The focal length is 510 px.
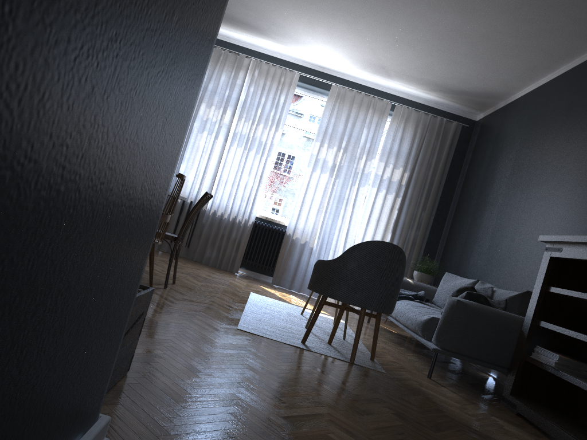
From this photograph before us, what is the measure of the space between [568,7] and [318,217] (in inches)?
143

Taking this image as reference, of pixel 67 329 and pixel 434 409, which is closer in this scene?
pixel 67 329

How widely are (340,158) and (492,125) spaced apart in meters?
1.93

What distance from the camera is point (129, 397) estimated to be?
1652mm

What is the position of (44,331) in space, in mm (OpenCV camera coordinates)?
(-373, 155, 764)

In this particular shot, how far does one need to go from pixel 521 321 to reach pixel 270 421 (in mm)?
2389

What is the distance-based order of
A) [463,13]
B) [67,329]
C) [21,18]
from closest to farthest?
[21,18] < [67,329] < [463,13]

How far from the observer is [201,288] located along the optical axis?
4478mm

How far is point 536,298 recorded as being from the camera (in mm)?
3364

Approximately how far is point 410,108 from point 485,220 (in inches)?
76.9

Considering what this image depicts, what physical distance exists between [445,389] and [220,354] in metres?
1.64

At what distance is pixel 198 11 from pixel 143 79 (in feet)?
0.97

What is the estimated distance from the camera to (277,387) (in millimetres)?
2250

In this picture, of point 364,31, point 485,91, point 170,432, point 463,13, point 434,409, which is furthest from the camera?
point 485,91

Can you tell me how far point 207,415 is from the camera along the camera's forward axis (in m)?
1.70

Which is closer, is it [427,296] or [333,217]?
[427,296]

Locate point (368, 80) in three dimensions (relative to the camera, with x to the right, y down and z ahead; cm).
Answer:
(101, -199, 686)

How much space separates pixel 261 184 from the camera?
6654mm

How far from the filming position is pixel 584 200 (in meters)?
3.92

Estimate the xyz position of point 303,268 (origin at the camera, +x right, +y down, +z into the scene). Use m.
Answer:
(0.13, 0.53, 6.64)

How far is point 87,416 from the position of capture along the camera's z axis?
46.1 inches

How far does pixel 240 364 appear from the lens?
2438mm

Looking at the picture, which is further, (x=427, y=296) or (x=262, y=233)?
(x=262, y=233)
